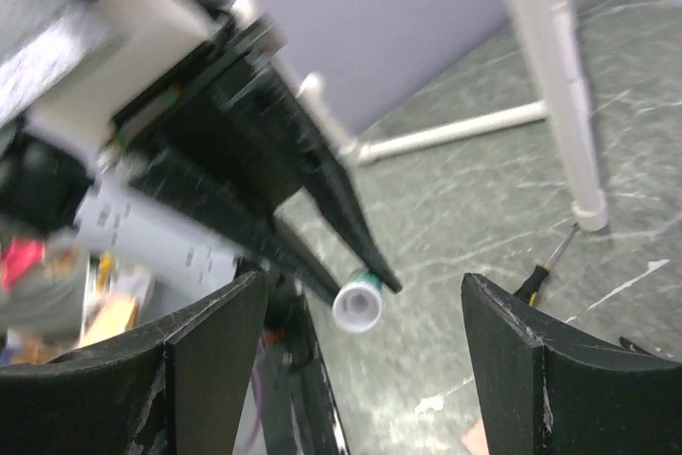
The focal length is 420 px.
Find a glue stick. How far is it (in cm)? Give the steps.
Pixel: (357, 303)
Edges: (339, 292), (380, 313)
Span in pixels = sqrt((380 - 339)^2 + (313 - 292)^2) = 46 px
Physical span: about 1.8 cm
Depth = focal length * physical span / span in pixels = 420 * 1.8 / 46 = 16.4 cm
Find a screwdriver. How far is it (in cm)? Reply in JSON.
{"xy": [531, 284], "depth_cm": 49.1}
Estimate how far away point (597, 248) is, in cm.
49.0
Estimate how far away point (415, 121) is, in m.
0.753
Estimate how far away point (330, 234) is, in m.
0.719
